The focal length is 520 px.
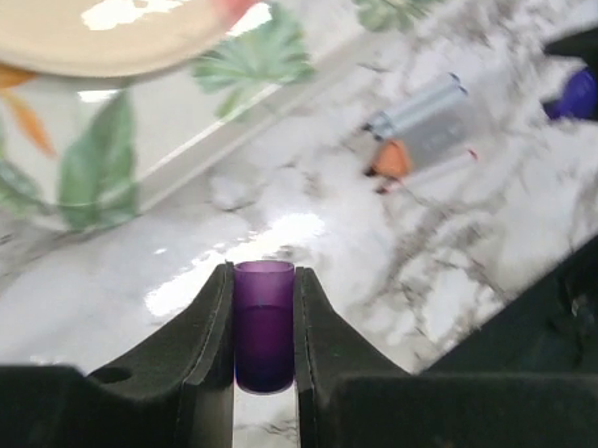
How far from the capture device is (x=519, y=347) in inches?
15.34

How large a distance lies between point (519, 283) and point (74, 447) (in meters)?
0.402

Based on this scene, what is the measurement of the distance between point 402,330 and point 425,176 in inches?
3.87

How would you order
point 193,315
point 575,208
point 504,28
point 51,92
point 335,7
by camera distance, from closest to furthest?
point 193,315
point 51,92
point 335,7
point 504,28
point 575,208

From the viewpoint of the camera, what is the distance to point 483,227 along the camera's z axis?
36.8 cm

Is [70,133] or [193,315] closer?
[193,315]

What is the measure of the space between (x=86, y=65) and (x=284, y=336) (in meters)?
0.170

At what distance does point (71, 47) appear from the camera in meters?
0.211

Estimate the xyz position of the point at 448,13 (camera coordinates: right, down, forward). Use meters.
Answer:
(0.103, -0.144, 0.350)

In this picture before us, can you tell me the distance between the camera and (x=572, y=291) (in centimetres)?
41.7

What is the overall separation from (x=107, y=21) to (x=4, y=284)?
0.119 meters

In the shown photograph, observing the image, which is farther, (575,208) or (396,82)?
(575,208)

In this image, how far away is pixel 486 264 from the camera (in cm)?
37.0

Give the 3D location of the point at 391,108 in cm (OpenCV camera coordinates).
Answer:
(5.7, -7.2, 31.8)

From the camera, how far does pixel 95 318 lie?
22.9 centimetres

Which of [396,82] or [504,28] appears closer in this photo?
[396,82]

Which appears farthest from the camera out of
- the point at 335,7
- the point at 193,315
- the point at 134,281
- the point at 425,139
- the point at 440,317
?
the point at 440,317

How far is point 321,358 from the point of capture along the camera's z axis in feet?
0.271

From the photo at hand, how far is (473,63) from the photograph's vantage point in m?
0.363

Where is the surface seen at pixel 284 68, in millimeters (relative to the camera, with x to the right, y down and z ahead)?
(-8, -83, 274)

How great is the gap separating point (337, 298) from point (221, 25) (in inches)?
6.32

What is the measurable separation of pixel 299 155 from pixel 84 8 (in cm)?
12.8

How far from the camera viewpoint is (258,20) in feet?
0.868
